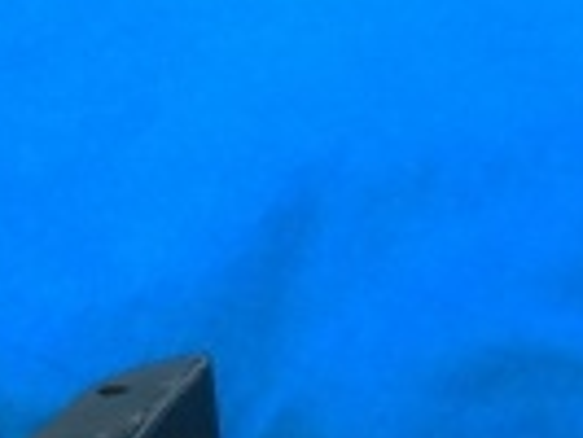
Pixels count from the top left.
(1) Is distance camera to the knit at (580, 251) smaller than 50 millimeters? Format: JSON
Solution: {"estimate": false}
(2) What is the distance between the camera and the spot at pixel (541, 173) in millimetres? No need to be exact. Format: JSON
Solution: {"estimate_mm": 116}
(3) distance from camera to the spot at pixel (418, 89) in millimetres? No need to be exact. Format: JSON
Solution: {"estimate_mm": 128}
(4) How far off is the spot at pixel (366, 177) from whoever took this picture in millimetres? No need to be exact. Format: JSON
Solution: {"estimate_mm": 119}
